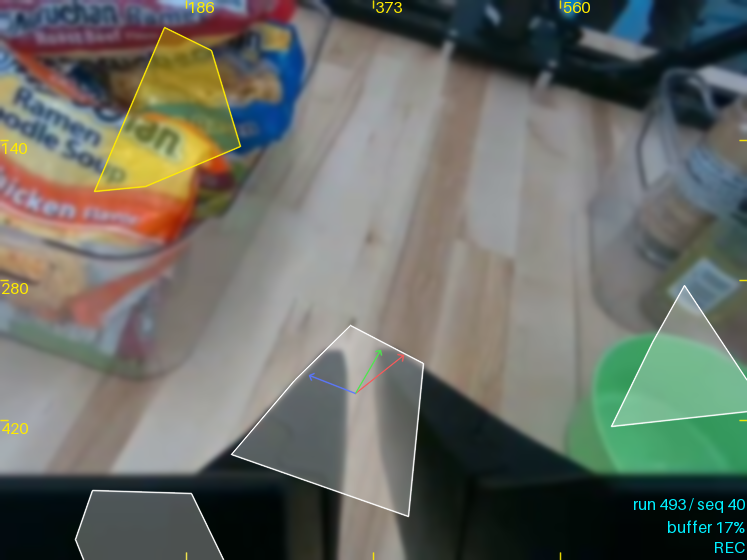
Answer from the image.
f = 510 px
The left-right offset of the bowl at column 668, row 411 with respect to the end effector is 20 cm to the right.
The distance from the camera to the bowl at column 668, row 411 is 30 cm.
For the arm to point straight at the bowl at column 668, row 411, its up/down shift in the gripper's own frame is 12 cm down.
